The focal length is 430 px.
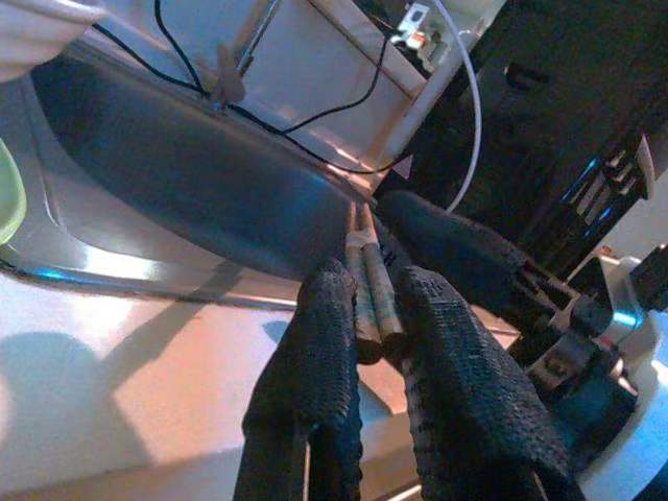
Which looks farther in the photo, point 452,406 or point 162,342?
point 162,342

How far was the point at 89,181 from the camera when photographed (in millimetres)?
205

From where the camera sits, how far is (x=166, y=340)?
0.15m

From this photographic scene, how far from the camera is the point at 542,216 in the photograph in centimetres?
58.7

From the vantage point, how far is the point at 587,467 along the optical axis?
4.41 inches

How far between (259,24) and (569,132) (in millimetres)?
443

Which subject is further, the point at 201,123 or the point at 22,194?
the point at 201,123

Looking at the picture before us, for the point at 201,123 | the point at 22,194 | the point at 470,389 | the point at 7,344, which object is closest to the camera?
the point at 470,389

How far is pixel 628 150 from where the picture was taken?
58.3 cm

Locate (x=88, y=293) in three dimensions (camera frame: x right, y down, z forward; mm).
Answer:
(-87, 15, 144)

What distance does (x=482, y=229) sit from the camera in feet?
0.48

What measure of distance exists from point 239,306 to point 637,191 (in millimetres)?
777

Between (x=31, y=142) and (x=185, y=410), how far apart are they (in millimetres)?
156

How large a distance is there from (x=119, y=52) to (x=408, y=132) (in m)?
0.44

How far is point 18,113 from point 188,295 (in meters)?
0.14

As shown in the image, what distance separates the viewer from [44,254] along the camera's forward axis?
0.462 feet

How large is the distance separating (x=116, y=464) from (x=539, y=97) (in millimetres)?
668

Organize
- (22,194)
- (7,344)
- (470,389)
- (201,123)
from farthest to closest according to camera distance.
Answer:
(201,123), (22,194), (7,344), (470,389)

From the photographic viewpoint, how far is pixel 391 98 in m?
0.78

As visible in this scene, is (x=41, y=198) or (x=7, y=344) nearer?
(x=7, y=344)

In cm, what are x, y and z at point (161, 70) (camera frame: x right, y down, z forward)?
(-22.8, -23.1, 53.5)

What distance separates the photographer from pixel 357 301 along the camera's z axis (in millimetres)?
94

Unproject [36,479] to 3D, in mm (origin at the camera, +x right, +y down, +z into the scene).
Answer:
(-68, 52, 94)
